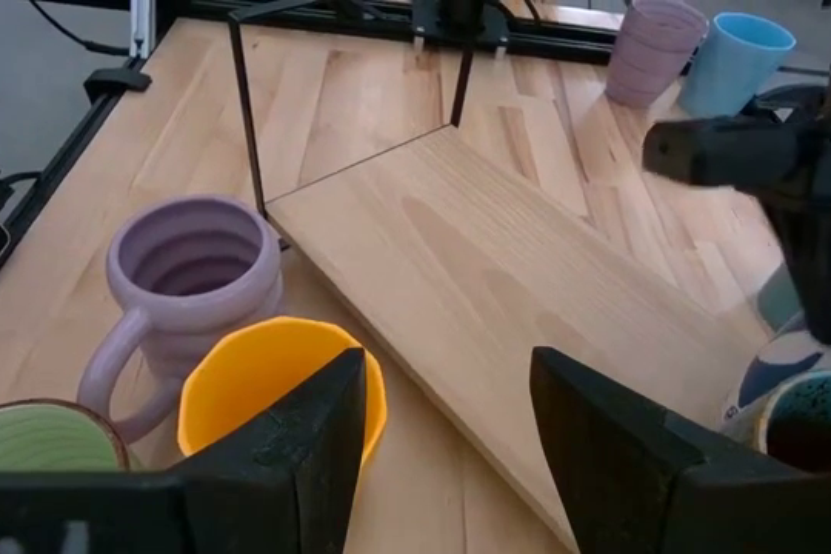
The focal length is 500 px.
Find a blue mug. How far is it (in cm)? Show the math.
Location: (744, 51)
Opposite edges: (699, 52), (762, 84)
Span in the image = √((762 − 699)² + (84 − 52)²) = 71 px
True span ≈ 8.4 cm
Depth = focal length × true span / span in the image = 500 × 8.4 / 71 = 59.2 cm
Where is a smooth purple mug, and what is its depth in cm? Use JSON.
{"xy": [193, 256], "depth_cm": 29.7}
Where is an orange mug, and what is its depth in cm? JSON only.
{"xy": [268, 354], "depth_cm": 25.4}
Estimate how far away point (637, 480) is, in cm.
6.6
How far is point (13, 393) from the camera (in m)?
0.302
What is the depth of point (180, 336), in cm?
24.6
